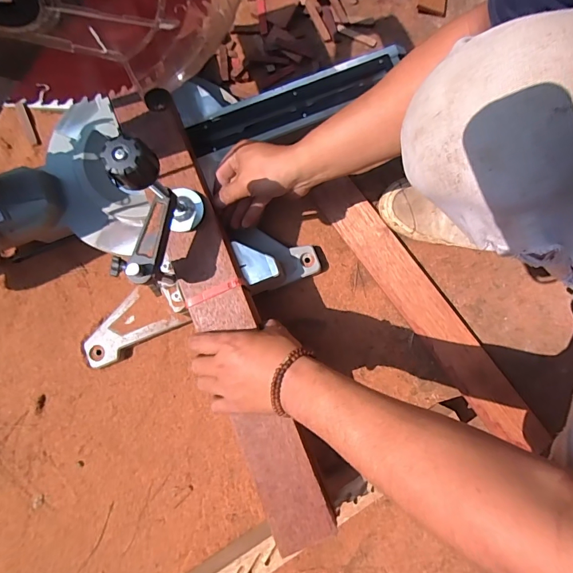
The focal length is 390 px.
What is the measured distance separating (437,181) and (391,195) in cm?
34.2

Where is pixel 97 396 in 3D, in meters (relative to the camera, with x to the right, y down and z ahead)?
(-0.260, 0.152, 0.579)

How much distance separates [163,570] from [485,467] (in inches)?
19.30

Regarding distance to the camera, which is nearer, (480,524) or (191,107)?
(480,524)

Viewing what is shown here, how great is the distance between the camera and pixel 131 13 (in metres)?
0.279

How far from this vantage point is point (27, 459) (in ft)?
1.884

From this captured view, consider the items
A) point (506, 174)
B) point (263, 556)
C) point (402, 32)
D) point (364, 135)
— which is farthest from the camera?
point (402, 32)

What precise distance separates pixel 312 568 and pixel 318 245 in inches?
17.36

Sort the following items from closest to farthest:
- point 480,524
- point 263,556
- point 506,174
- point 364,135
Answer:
point 506,174 → point 480,524 → point 364,135 → point 263,556

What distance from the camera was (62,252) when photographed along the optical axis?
59.6 cm

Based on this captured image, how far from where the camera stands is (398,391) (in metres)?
0.566

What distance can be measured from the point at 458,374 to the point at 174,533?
0.446 meters

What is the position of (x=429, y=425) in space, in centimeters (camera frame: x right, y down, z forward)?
(10.8, 10.3, 28.9)

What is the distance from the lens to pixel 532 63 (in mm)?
179

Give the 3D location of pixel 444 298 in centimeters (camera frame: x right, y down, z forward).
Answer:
(23.3, 1.7, 55.5)

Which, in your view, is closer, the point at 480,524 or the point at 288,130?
the point at 480,524

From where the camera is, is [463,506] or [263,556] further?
[263,556]

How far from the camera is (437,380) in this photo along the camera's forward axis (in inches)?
22.25

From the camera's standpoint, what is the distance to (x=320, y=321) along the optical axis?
0.583 metres

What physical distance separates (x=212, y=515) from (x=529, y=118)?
584 millimetres

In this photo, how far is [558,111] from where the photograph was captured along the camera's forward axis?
175 mm

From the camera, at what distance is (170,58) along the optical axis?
13.48 inches

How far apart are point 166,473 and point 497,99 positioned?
58.1cm
